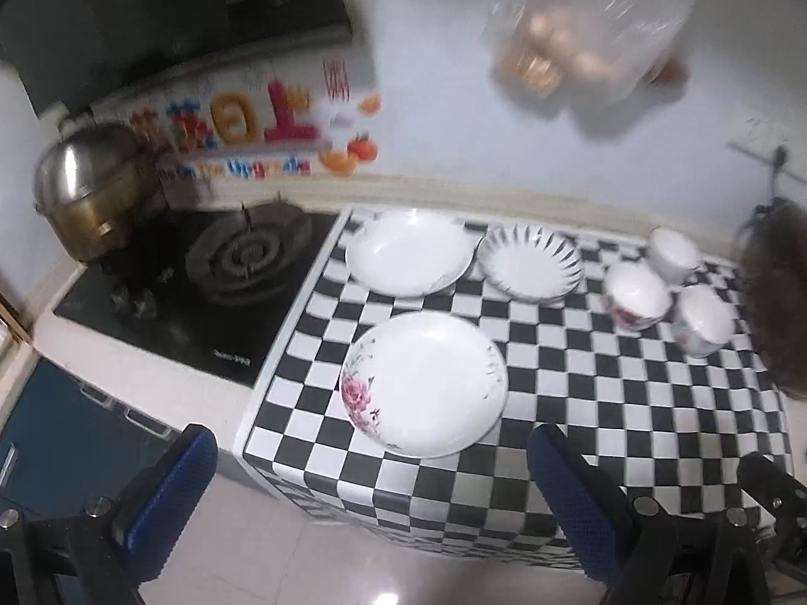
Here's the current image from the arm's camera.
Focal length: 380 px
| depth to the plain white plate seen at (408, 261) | 0.617 meters |
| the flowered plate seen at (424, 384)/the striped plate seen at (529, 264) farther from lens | the striped plate |
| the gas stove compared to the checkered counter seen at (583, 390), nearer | the checkered counter |
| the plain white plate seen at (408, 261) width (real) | 0.215 meters |
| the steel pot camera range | 0.519 meters |
